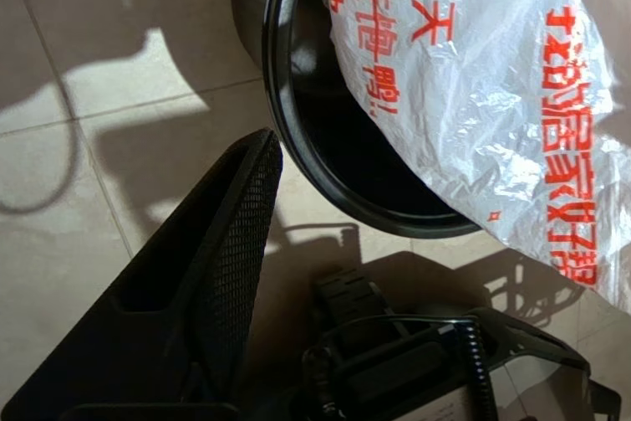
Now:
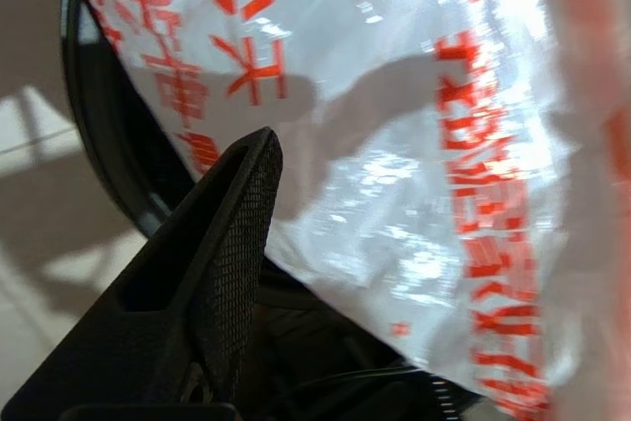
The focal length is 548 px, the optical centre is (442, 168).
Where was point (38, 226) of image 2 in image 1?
[151, 172]
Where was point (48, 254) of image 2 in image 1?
[153, 197]
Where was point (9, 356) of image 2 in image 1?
[105, 281]
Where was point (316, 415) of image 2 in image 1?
[357, 362]
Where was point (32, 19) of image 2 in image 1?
[182, 5]
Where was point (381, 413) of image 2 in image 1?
[414, 365]
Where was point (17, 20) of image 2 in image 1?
[172, 4]
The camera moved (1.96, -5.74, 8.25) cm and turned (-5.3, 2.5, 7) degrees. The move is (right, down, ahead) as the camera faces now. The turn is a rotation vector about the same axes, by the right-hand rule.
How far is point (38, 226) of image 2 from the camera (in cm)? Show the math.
Match in image 1: (151, 172)
Lens distortion: small
Corrected for the turn = (151, 172) rotated by (5.3, -2.5, -7) degrees = (119, 159)
Parallax in x = 119 - 38 = 81 px
Pixels from centre = 119 - 442 = -323 px
Depth = (focal length · move right - pixels from centre · move ahead) / parallax = (548 · 1.96 - (-323) · 8.25) / 81 = (1074.08 - (-2664.75)) / 81 = 3738.83 / 81 = 46.2 cm
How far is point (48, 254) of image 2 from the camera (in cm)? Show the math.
Match in image 1: (153, 197)
Lens distortion: small
Corrected for the turn = (153, 197) rotated by (5.3, -2.5, -7) degrees = (126, 184)
Parallax in x = 126 - 48 = 78 px
Pixels from centre = 126 - 442 = -316 px
Depth = (focal length · move right - pixels from centre · move ahead) / parallax = (548 · 1.96 - (-316) · 8.25) / 78 = (1074.08 - (-2607)) / 78 = 3681.08 / 78 = 47.2 cm
